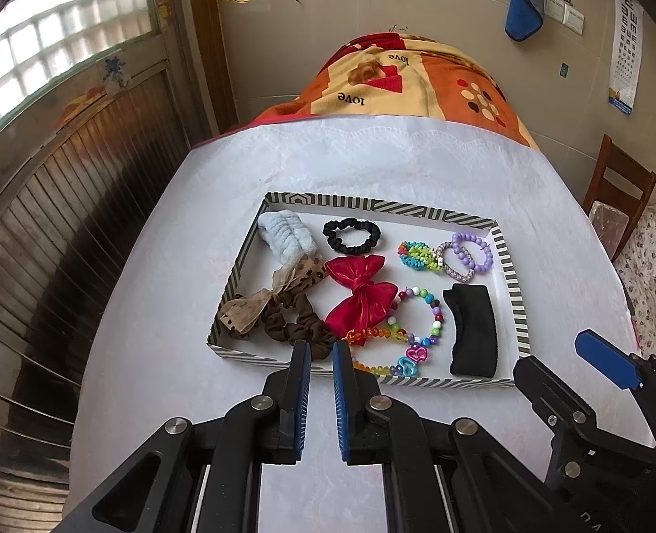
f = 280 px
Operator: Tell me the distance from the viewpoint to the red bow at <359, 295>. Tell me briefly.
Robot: Roughly 294 millimetres.
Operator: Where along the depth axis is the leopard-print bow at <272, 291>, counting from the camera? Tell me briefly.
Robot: Maybe 283 millimetres.
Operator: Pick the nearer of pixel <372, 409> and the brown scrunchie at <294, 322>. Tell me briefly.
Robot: Pixel <372, 409> is closer.
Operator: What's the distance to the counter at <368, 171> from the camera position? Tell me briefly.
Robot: Close to 429 millimetres.
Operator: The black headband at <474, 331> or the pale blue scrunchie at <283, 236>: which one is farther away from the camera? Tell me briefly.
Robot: The pale blue scrunchie lies farther out.
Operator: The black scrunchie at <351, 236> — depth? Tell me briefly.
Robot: 367 millimetres.
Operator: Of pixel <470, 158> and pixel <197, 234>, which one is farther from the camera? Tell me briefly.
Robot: That would be pixel <470, 158>.
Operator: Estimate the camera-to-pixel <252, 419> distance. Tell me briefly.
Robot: I'd say 67 millimetres.
